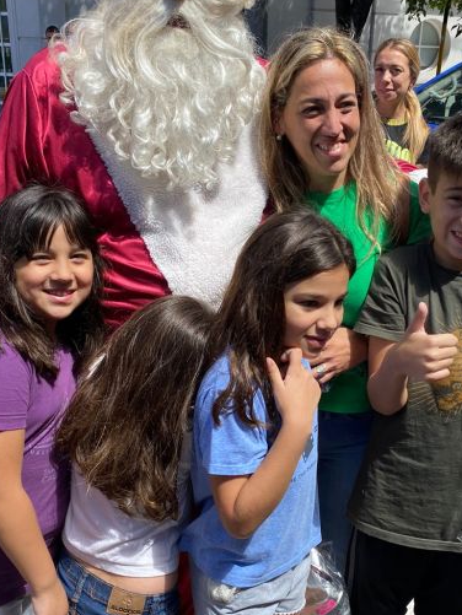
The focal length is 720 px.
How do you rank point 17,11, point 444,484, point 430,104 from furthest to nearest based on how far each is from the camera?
point 17,11, point 430,104, point 444,484

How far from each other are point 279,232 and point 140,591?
796 mm

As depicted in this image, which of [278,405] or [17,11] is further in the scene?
[17,11]

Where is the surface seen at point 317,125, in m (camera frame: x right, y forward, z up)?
(0.20, 1.71, 0.42)

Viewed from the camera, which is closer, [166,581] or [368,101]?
[166,581]

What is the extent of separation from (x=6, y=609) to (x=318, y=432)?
86 centimetres

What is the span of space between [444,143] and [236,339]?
2.18 ft

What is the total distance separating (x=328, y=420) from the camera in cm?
187

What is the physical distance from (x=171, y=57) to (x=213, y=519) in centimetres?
111

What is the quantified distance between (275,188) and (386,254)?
12.8 inches

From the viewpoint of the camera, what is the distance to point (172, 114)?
1739 mm

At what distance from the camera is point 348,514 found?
70.6 inches

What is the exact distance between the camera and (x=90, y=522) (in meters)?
1.51

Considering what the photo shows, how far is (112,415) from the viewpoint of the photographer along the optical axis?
4.73 ft

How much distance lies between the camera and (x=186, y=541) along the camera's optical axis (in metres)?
1.53

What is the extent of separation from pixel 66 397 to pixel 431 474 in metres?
0.86

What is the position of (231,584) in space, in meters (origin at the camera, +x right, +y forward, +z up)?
(0.00, 1.45, -0.57)

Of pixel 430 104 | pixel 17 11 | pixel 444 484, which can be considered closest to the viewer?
pixel 444 484

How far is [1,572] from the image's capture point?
154cm

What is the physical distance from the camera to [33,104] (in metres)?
1.79

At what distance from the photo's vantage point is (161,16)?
5.97 ft

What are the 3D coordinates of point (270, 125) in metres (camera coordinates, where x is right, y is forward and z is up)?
(0.10, 1.82, 0.45)

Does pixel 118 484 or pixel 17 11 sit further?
pixel 17 11
